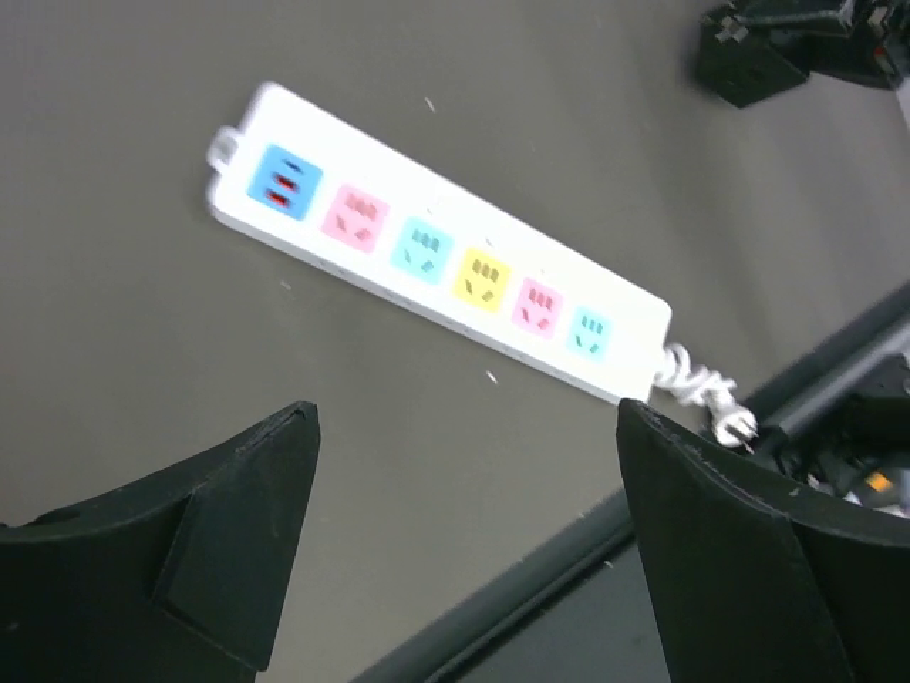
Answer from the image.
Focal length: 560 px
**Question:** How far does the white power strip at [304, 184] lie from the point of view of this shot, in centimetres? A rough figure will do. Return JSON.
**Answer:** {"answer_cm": 30}

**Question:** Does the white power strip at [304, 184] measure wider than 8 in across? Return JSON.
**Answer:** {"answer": false}

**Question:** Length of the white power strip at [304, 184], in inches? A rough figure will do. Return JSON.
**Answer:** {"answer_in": 12}

